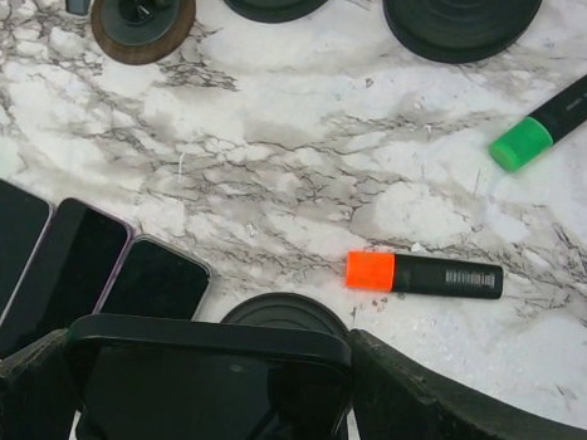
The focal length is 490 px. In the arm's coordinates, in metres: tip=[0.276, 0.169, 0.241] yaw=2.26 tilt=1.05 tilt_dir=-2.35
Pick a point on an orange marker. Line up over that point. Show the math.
Orange marker: at (409, 273)
Spot straight below the gripper: (210, 341)
Error right in the picture: about 0.092 m
Error up in the picture: about 0.051 m
Picture right, in the arm's axes = (cos(yaw), sin(yaw)) = (cos(2.26), sin(2.26)) = (-0.636, 0.772)
Picture up, in the arm's axes = (-sin(yaw), cos(yaw)) = (-0.772, -0.636)
Move = error right * picture right + error up * picture up = 0.092 * (-0.636, 0.772) + 0.051 * (-0.772, -0.636) = (-0.098, 0.039) m
Target = tip + move = (0.276, 0.169) + (-0.098, 0.039) = (0.178, 0.208) m
Distance to move = sqrt((-0.098)^2 + 0.039^2) = 0.105 m
Already lined up (within 0.02 m)? 0.105 >= 0.02, so no
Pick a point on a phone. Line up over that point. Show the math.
Phone: at (1, 238)
Spot straight below the gripper: (210, 341)
Error right in the picture: about -0.231 m
Error up in the picture: about 0.098 m
Picture right, in the arm's axes = (cos(yaw), sin(yaw)) = (cos(2.26), sin(2.26)) = (-0.636, 0.772)
Picture up, in the arm's axes = (-sin(yaw), cos(yaw)) = (-0.772, -0.636)
Move = error right * picture right + error up * picture up = -0.231 * (-0.636, 0.772) + 0.098 * (-0.772, -0.636) = (0.071, -0.241) m
Target = tip + move = (0.276, 0.169) + (0.071, -0.241) = (0.347, -0.072) m
Distance to move = sqrt(0.071^2 + (-0.241)^2) = 0.251 m
Already lined up (within 0.02 m)? 0.251 >= 0.02, so no
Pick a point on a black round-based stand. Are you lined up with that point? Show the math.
Black round-based stand: at (448, 15)
Spot straight below the gripper: (210, 341)
Error right in the picture: about 0.132 m
Error up in the picture: about 0.239 m
Picture right, in the arm's axes = (cos(yaw), sin(yaw)) = (cos(2.26), sin(2.26)) = (-0.636, 0.772)
Picture up, in the arm's axes = (-sin(yaw), cos(yaw)) = (-0.772, -0.636)
Move = error right * picture right + error up * picture up = 0.132 * (-0.636, 0.772) + 0.239 * (-0.772, -0.636) = (-0.268, -0.050) m
Target = tip + move = (0.276, 0.169) + (-0.268, -0.050) = (0.008, 0.119) m
Distance to move = sqrt((-0.268)^2 + (-0.050)^2) = 0.273 m
Lined up (within 0.02 m)? 0.273 >= 0.02, so no
